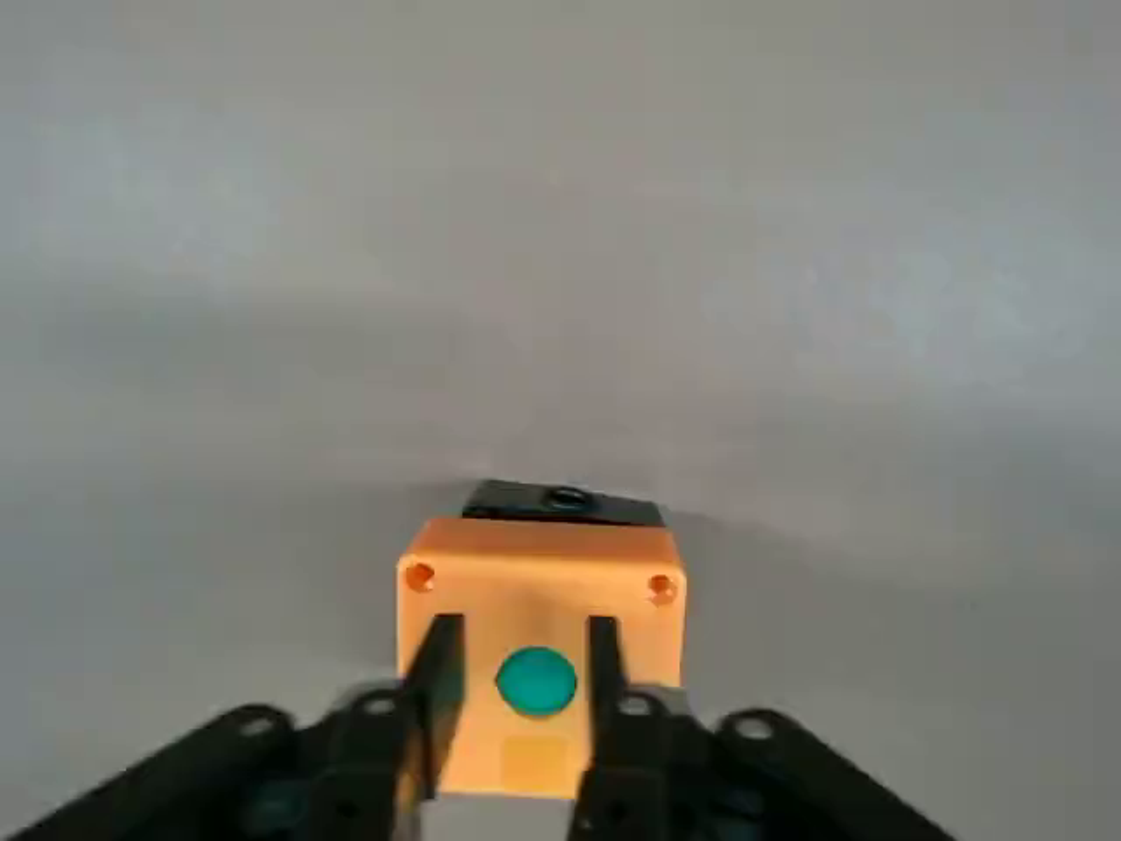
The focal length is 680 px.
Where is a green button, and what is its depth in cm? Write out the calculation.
Location: (538, 680)
Edges: (536, 647), (536, 717)
Apparent span = 717 − 647 = 70 px
True span ≈ 1.9 cm
Distance = focal length × true span / apparent span = 680 × 1.9 / 70 = 18.5 cm
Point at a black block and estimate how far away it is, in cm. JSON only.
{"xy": [561, 501], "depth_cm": 23.9}
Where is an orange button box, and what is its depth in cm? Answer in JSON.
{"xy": [540, 605], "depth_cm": 17.9}
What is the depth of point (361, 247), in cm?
24.5
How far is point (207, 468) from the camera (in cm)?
26.0
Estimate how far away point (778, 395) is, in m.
0.250
